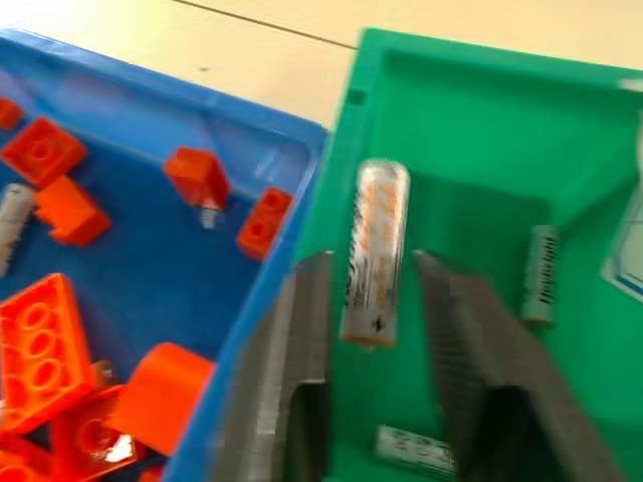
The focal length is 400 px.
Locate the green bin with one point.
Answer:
[472,121]

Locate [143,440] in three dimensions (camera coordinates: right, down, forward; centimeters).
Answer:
(-6.2, 7.1, 14.0)

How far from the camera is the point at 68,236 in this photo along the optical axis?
0.19m

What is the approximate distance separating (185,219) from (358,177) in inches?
4.39

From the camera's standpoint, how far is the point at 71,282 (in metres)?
0.19

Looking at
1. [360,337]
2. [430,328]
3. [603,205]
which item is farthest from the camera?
[603,205]

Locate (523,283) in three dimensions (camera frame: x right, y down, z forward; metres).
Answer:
(0.094, 0.020, 0.179)

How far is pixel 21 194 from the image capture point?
0.685 feet

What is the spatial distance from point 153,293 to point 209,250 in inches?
1.33

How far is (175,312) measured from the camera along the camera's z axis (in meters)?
0.19

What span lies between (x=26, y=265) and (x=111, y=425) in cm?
10.6

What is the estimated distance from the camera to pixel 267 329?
6.8cm

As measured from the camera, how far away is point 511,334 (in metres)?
0.07

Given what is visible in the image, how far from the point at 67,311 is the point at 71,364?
1.00 inches

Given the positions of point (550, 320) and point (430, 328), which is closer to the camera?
point (430, 328)

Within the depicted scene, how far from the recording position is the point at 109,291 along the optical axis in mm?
193

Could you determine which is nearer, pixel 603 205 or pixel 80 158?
pixel 603 205

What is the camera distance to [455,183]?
19.5 cm
